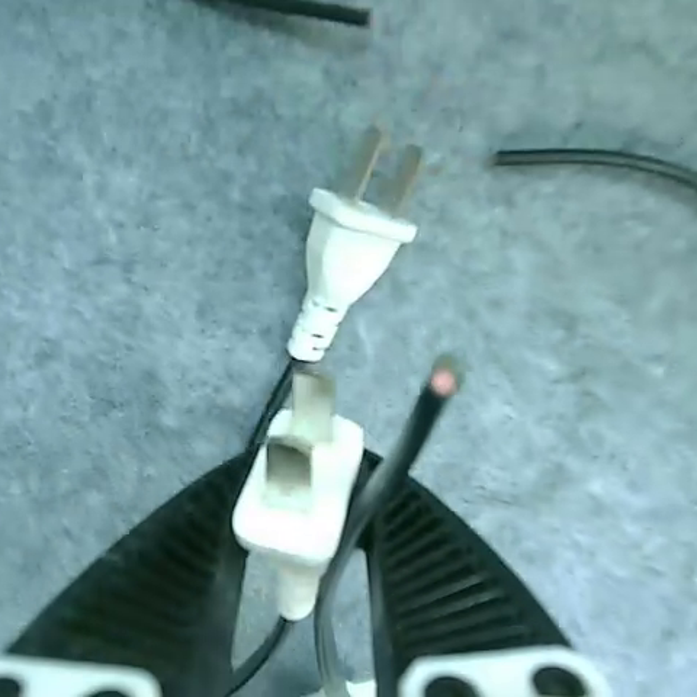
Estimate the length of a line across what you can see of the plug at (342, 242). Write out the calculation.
Actual span ≈ 1.9 cm
Endpoints: (313, 219), (382, 272)
Apparent span = √((382 − 313)² + (272 − 219)²) = 87 px
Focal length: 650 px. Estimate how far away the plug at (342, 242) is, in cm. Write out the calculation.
Depth = focal length × actual span ÷ apparent span = 650 × 1.9 ÷ 87 = 14.2 cm
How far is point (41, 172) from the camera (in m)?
0.152
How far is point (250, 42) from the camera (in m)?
0.145
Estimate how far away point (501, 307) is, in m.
0.162
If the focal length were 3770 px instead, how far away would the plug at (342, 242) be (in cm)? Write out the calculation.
Depth = focal length × actual span ÷ apparent span = 3770 × 1.9 ÷ 87 = 82.3 cm
